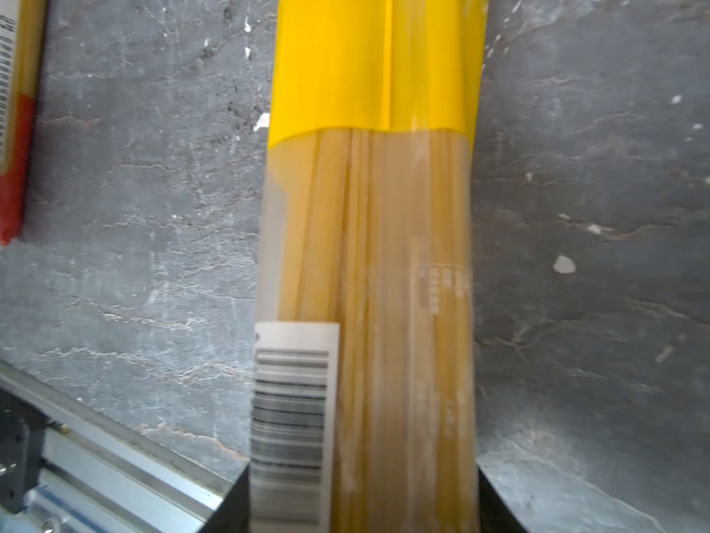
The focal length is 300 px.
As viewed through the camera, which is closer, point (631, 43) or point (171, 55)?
point (631, 43)

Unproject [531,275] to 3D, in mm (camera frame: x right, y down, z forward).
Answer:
(75, 4, 124)

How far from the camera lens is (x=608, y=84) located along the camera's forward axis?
11.4 cm

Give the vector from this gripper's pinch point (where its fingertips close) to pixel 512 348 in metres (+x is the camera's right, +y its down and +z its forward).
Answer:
(0.066, -0.017, 0.032)

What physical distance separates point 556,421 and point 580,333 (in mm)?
36

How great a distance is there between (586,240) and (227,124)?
7.38 inches

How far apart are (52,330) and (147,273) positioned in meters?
0.103

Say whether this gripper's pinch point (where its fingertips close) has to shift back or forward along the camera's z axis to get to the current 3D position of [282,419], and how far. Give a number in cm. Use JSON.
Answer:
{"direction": "back", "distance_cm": 3.1}

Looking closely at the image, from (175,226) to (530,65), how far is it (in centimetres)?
20.2

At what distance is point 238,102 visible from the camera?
0.171 m

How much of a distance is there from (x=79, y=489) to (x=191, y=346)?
146 millimetres

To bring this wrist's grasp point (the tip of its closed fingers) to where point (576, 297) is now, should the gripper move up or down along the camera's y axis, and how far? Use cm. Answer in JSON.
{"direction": "up", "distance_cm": 3.9}

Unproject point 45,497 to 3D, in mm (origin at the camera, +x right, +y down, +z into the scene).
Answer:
(-229, 160, 228)

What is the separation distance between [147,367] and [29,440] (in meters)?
0.119

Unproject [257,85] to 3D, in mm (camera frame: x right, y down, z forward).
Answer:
(-53, -94, 166)

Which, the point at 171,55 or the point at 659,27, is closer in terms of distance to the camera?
the point at 659,27

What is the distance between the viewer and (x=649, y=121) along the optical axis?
0.110 meters

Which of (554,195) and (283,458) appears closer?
(283,458)

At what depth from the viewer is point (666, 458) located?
0.110 metres

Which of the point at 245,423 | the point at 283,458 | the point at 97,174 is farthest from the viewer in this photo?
the point at 97,174

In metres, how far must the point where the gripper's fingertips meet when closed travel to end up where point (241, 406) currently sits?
0.105

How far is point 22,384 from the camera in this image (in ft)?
0.780

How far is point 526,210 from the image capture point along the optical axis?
0.407ft

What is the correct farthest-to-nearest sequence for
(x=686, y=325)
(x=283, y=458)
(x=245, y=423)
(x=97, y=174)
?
1. (x=97, y=174)
2. (x=245, y=423)
3. (x=686, y=325)
4. (x=283, y=458)

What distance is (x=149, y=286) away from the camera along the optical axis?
19.4cm

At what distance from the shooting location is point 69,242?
0.720 feet

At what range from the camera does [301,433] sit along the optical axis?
0.063 meters
